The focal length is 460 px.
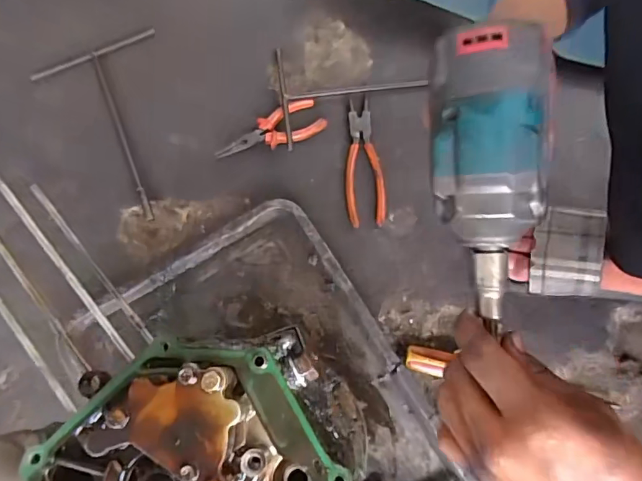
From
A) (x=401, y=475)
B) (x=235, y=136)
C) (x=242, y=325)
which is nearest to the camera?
(x=401, y=475)

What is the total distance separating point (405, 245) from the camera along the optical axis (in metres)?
0.613

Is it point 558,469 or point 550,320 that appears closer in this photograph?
point 558,469

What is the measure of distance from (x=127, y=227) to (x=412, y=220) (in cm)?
39.3

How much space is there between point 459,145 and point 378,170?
1.283 ft

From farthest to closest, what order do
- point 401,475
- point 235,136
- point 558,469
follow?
1. point 235,136
2. point 401,475
3. point 558,469

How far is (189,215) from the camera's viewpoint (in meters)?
0.642

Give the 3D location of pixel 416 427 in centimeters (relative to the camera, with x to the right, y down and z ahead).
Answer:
(11.3, 22.0, 54.0)

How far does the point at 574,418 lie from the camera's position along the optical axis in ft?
0.695

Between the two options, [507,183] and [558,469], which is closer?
[558,469]

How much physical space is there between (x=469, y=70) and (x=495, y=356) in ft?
0.482

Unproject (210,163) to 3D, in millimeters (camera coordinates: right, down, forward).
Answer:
(-158, -111, 664)

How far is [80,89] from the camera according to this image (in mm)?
681

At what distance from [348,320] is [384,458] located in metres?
0.165

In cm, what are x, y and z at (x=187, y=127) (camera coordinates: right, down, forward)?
(-19.0, -16.0, 65.9)

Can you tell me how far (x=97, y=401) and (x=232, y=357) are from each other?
0.084 meters

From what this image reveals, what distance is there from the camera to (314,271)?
60.0 centimetres

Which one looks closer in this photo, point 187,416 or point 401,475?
point 187,416

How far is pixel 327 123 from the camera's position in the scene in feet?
2.144

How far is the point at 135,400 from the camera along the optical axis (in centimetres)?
25.5

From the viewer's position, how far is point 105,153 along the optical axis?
2.155ft

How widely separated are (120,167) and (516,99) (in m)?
0.572

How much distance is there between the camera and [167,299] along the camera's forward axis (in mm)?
595
